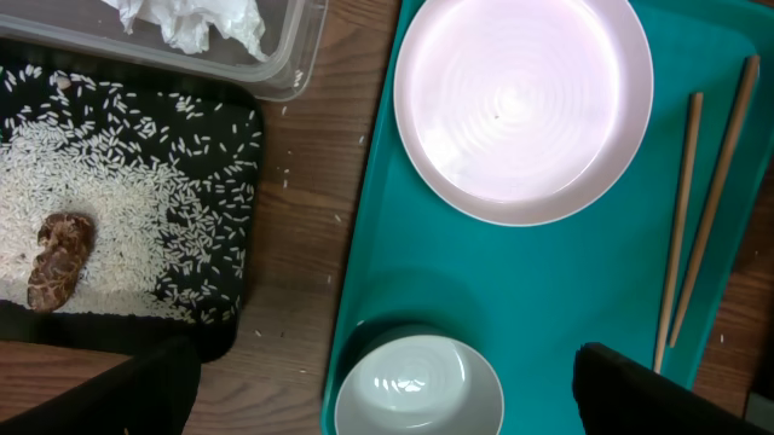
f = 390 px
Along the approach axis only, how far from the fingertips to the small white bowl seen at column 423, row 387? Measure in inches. 6.2 inches
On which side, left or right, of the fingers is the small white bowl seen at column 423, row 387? right
